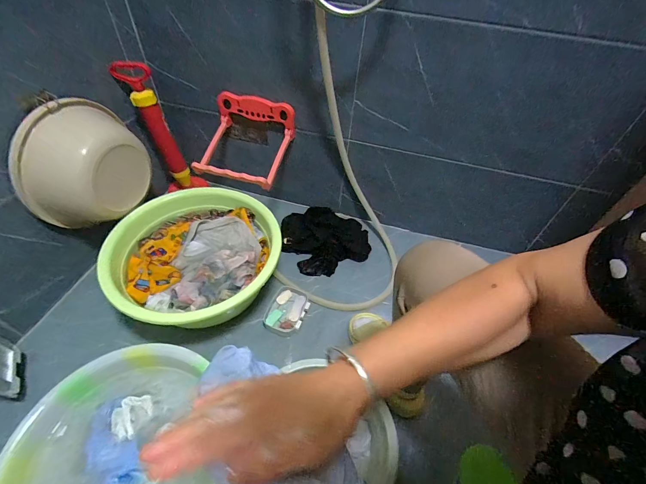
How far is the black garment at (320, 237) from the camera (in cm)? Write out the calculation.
Endpoints: (281, 247), (371, 247)
Physical size ≈ 27.6 cm
Size in the image = 371 - 281 = 90 px
Focal length ≈ 310 px
Distance from the camera = focal length × physical size / size in the image = 310 × 27.6 / 90 = 95.1 cm
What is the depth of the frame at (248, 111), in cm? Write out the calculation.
Endpoints: (191, 163), (273, 183)
Physical size ≈ 22.9 cm
Size in the image = √((273 - 191)² + (183 - 163)²) = 84 px
Distance from the camera = focal length × physical size / size in the image = 310 × 22.9 / 84 = 84.5 cm
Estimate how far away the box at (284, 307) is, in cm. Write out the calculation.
Endpoints: (297, 290), (277, 331)
Physical size ≈ 12.0 cm
Size in the image = √((297 - 277)² + (331 - 290)²) = 46 px
Distance from the camera = focal length × physical size / size in the image = 310 × 12.0 / 46 = 80.9 cm
